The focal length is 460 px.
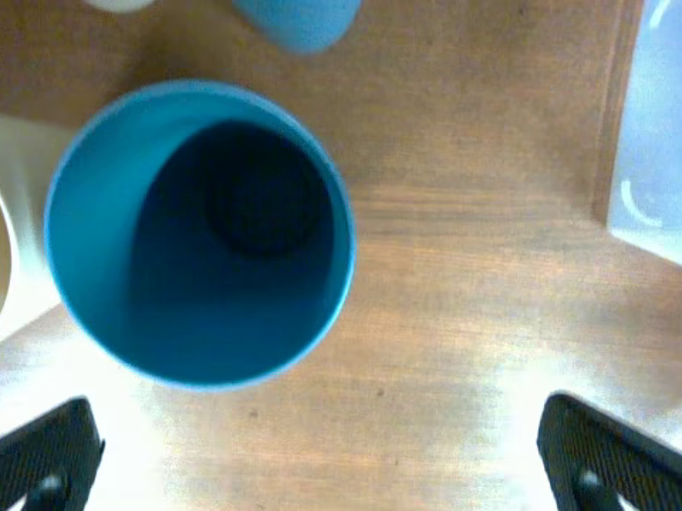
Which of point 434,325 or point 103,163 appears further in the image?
point 434,325

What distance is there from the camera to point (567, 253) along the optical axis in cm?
30.9

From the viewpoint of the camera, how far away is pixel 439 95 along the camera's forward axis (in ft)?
0.938

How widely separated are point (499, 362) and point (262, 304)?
0.195 metres

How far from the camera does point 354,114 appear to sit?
0.942 ft

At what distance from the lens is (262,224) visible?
0.293 metres

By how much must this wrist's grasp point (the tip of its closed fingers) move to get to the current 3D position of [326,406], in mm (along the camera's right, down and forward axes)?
(-6, 74, 234)

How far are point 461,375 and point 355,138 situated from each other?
17.8 cm

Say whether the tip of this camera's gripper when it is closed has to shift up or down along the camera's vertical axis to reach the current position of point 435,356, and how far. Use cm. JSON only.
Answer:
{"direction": "down", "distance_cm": 3.7}

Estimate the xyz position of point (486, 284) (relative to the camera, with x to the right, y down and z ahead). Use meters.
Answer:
(0.097, 0.019, 0.312)

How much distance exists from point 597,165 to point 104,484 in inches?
16.30

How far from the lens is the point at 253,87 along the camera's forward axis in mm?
282

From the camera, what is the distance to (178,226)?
0.771ft

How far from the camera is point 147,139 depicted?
165mm

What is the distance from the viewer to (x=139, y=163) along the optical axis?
176 millimetres

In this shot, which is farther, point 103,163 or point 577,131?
point 577,131

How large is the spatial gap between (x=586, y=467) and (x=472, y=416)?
268 mm

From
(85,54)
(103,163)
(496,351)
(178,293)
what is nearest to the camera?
(103,163)

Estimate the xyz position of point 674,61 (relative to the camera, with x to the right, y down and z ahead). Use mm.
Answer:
(170, -99, 239)

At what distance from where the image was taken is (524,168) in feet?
0.972

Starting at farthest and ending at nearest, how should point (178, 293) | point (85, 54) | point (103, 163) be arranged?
point (85, 54), point (178, 293), point (103, 163)

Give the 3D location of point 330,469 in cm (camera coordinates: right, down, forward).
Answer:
(-0.8, 15.8, 33.9)

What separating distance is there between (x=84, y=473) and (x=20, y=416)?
12.23 inches

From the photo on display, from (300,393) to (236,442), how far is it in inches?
2.42

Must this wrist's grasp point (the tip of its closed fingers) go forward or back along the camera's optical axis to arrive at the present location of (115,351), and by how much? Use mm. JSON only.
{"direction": "forward", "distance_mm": 45}

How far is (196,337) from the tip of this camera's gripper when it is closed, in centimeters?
9.0

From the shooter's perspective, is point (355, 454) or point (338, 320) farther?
point (355, 454)
